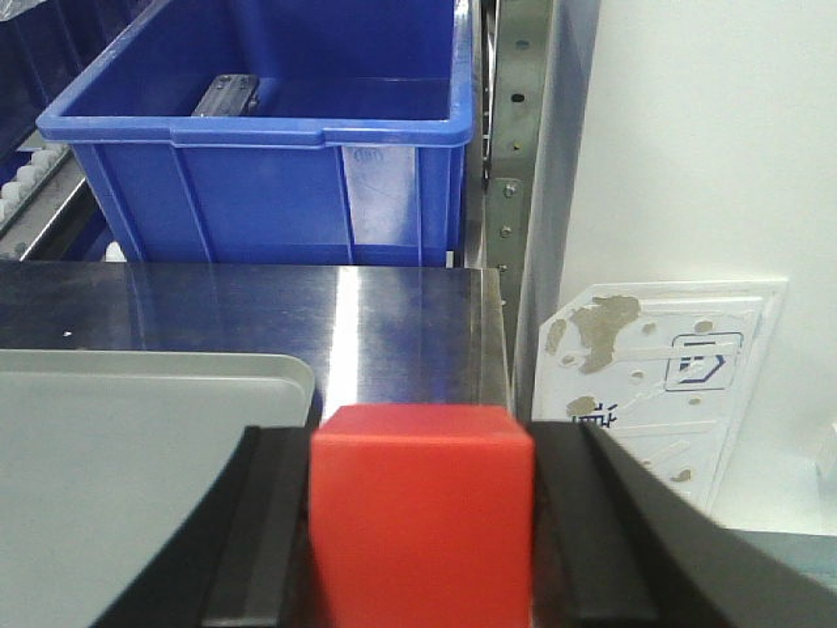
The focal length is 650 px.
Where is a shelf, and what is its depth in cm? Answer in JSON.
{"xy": [514, 145], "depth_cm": 66.6}
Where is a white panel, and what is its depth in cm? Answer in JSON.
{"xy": [668, 380], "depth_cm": 94.0}
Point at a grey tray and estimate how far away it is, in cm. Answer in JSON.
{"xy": [118, 444], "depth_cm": 42.2}
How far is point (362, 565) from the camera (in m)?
0.093
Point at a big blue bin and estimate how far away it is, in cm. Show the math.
Position in the image: (262, 157)
Endpoints: (41, 132), (474, 132)
Apparent size = 474 - 41 = 433 px
Physical size ~ 34.4 cm
Depth = focal length * physical size / apparent size = 650 * 34.4 / 433 = 51.6 cm
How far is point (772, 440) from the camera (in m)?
1.020
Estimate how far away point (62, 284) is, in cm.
57.3
